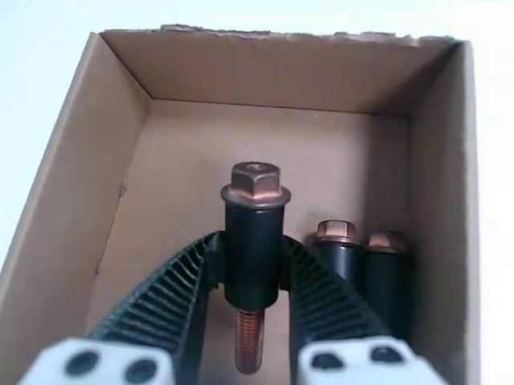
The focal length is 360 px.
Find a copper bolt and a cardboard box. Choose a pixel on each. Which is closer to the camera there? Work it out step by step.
Copper bolt: pixel (254, 185), depth ≈ 11.2 cm
Cardboard box: pixel (265, 68), depth ≈ 16.7 cm
Compare the depths: 11.2 < 16.7
Closer to the camera: copper bolt
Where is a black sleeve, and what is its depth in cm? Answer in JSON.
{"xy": [251, 248], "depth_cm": 11.9}
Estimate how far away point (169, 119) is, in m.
0.21
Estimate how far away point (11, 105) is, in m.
0.23
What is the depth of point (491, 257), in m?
0.16
